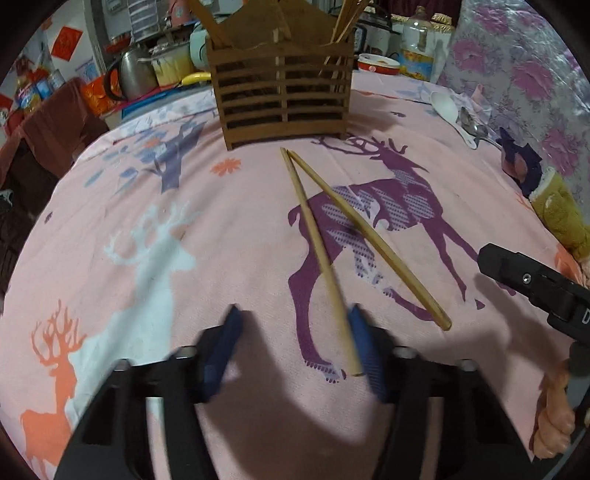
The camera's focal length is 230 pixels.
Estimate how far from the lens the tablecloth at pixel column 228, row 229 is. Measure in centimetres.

The depth is 15.9 cm.

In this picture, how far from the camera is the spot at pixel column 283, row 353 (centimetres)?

Roughly 11.1 cm.

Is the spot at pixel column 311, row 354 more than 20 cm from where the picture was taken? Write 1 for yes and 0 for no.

0

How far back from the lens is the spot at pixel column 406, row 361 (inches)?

That's 2.7 in.

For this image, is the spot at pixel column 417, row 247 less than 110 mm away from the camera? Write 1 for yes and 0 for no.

0

